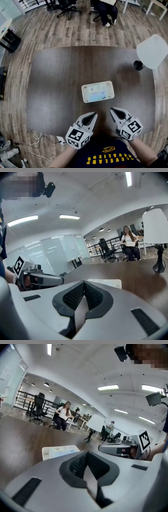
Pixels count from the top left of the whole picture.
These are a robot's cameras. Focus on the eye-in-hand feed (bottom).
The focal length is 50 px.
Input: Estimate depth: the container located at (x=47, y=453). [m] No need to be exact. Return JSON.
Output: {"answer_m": 0.2}
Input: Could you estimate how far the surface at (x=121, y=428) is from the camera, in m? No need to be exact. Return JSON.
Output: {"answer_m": 4.3}
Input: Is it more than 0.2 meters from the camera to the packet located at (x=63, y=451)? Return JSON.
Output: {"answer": true}
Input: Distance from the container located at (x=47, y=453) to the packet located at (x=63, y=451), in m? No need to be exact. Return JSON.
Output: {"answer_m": 0.1}
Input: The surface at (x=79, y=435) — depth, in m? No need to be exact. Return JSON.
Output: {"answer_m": 0.7}
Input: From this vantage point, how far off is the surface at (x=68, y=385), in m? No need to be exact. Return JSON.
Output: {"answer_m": 2.5}
